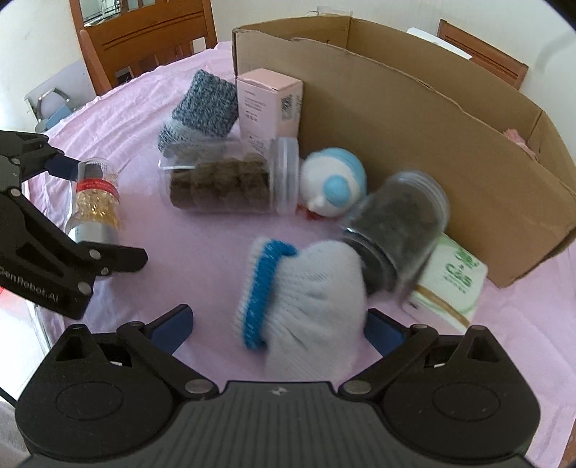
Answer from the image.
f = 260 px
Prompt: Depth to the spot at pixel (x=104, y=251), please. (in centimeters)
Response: 12.6 cm

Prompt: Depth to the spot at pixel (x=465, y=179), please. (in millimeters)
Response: 133 mm

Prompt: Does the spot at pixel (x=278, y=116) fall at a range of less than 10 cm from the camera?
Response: No

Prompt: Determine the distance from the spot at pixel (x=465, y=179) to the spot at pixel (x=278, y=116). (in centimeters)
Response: 13.3 cm

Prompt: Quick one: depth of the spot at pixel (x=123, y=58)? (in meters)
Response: 0.456 m

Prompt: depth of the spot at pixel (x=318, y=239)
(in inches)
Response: 7.4 in

